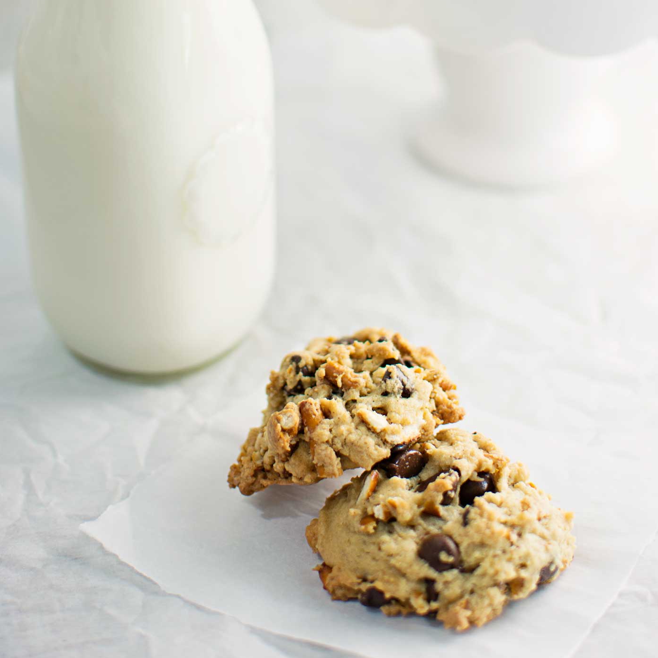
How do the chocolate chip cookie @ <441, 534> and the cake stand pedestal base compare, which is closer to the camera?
It's the chocolate chip cookie.
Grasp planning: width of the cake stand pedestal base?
Something like 6.8 cm.
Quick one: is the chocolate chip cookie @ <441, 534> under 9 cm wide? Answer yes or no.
Yes
